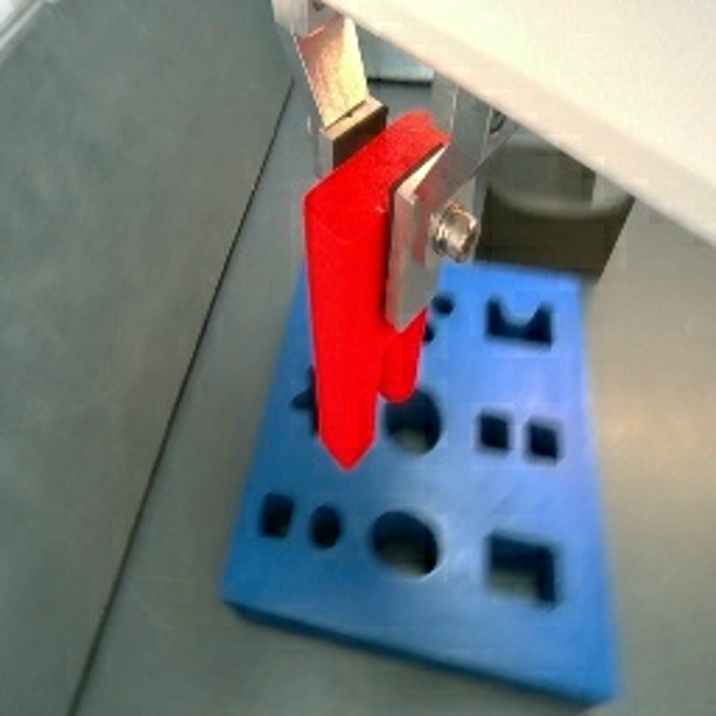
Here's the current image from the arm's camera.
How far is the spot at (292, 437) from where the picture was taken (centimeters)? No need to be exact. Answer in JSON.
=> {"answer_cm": 31}
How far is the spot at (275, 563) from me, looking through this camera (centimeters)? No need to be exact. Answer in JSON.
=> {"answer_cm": 27}
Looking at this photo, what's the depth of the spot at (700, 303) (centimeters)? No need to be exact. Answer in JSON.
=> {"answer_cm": 40}
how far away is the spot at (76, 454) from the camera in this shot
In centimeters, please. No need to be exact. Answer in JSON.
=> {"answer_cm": 31}
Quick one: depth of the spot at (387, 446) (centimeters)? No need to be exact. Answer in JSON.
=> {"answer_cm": 30}
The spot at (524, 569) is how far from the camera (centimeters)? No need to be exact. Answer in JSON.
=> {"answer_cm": 30}
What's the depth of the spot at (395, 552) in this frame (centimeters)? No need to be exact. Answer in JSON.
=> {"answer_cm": 32}
